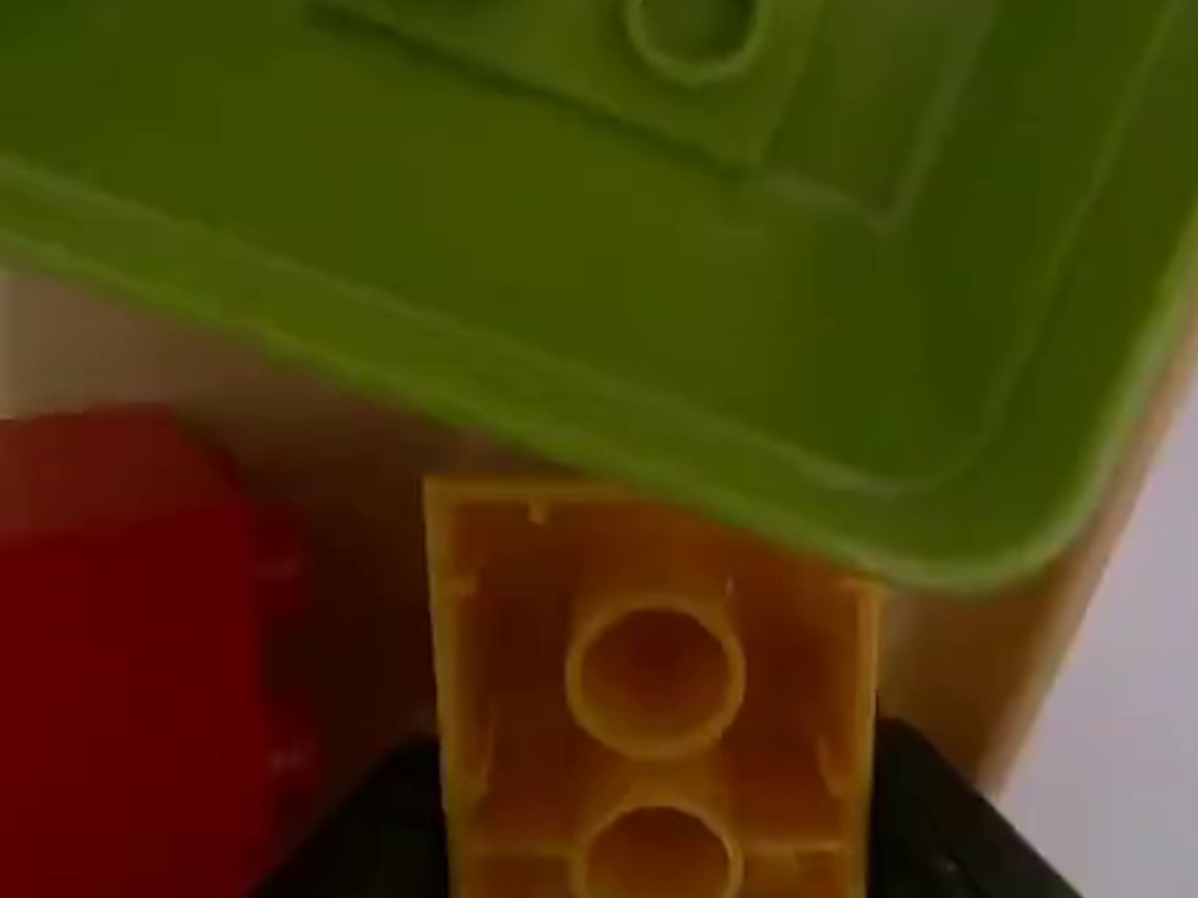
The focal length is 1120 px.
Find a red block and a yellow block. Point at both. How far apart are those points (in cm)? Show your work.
Red block: at (92, 719), depth ~ 7.7 cm
Yellow block: at (657, 768), depth ~ 8.3 cm
Gap in the image plane ~ 4.0 cm
Depth gap = 8.3 - 7.7 = 0.6 cm
Distance = sqrt(gap in the image plane**2 + depth gap**2) = sqrt(4.0**2 + 0.6**2) = 4.0 cm
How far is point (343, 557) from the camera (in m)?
0.101
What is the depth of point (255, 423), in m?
0.099
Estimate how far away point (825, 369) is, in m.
0.064
